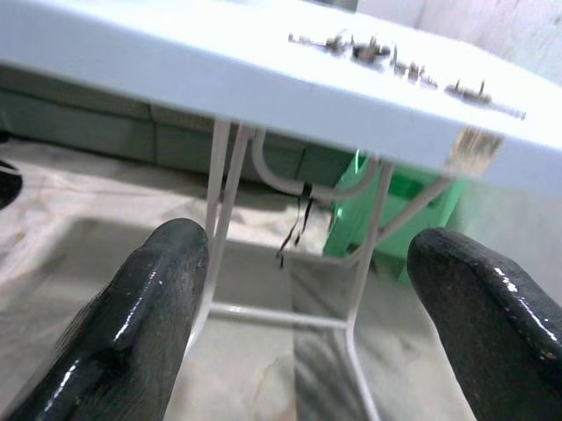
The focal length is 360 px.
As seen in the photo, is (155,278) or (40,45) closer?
(155,278)

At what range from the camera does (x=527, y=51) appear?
1020 millimetres

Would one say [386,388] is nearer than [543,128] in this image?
No

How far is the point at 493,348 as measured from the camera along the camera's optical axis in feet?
0.221

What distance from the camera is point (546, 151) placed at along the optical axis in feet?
0.906

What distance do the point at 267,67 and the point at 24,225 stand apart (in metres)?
1.102

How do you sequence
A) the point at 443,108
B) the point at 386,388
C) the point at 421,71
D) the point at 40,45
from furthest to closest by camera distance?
the point at 386,388 > the point at 421,71 > the point at 443,108 > the point at 40,45

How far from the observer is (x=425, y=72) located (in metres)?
0.352

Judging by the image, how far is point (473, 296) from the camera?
74 millimetres

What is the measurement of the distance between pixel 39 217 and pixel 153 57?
1.076 meters

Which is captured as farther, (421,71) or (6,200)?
(6,200)

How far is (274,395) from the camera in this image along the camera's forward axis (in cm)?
83.4

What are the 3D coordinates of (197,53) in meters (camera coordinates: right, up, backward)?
(-0.058, 0.103, -0.233)

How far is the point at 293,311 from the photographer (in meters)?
1.018

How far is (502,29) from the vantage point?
1143 mm

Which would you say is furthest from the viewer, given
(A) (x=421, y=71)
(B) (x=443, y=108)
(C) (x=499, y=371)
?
(A) (x=421, y=71)

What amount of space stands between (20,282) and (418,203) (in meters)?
0.971

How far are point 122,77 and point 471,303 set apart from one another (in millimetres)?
243

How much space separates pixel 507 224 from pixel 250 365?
0.768 meters

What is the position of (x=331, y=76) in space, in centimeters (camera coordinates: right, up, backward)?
(3.4, 10.0, -26.6)

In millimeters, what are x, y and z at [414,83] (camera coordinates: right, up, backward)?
(115, 115, -321)

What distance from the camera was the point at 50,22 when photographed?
22.1 centimetres

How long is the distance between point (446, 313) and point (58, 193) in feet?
4.415
